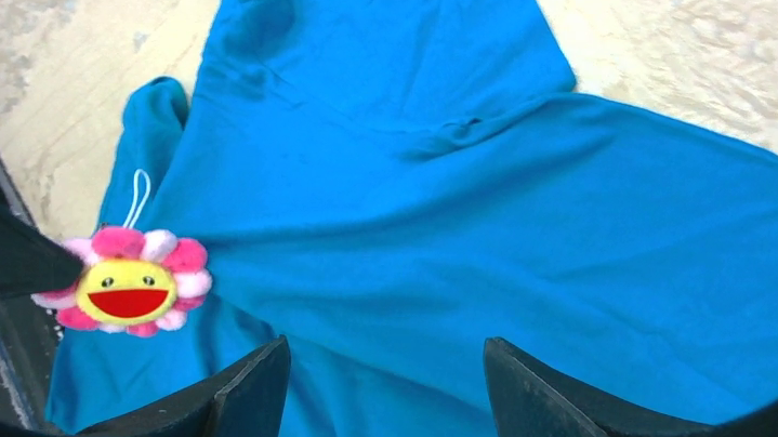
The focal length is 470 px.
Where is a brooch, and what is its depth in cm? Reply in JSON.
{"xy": [131, 287], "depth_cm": 20.9}
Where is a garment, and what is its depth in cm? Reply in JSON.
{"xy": [466, 177], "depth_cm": 25.3}
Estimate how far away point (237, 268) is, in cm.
28.0
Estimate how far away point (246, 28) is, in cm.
31.8
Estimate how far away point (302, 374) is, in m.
0.277
